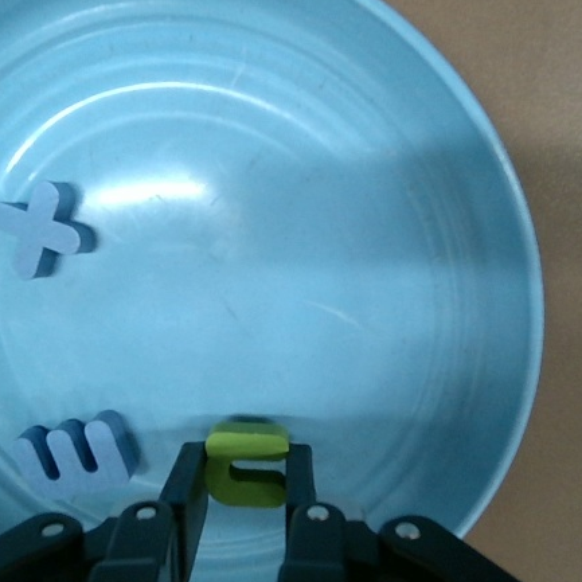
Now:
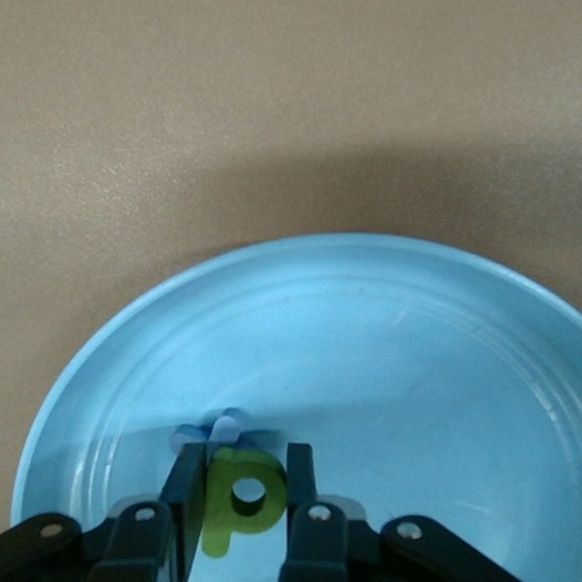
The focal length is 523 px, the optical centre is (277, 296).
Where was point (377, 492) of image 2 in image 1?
[216, 284]
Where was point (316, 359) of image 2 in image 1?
[150, 125]
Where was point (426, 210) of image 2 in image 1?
out of view
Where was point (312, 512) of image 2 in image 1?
on the gripper
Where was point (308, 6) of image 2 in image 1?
out of view
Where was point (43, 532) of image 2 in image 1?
on the gripper
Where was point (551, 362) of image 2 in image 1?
[401, 120]
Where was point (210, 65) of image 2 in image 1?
out of view
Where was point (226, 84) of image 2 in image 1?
out of view
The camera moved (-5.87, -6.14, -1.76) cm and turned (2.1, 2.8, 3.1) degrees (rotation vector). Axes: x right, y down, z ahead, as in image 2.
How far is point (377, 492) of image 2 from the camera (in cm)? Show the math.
Match in image 1: (216, 284)
Lens distortion: small
With the camera's turn undone = (216, 284) rotated by (-2.1, -2.8, -3.1) degrees = (190, 307)
Shift in x = 190 − 377 = -187 px
Pixels from centre = 190 − 277 = -87 px
Depth = (focal length × move right − pixels from centre × move ahead) / shift = (523 × (-5.87) − (-87) × (-1.76)) / (-187) = (-3070.01 − 153.12) / (-187) = -3223.13 / (-187) = 17.2 cm
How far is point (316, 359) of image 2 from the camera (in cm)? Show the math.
Match in image 1: (150, 125)
Lens distortion: small
With the camera's turn undone = (150, 125) rotated by (-2.1, -2.8, -3.1) degrees = (116, 152)
Shift in y = 152 − 359 = -207 px
Pixels from centre = 152 − 296 = -144 px
Depth = (focal length × move down − pixels from centre × move ahead) / shift = (523 × (-6.14) − (-144) × (-1.76)) / (-207) = (-3211.22 − 253.44) / (-207) = -3464.66 / (-207) = 16.7 cm
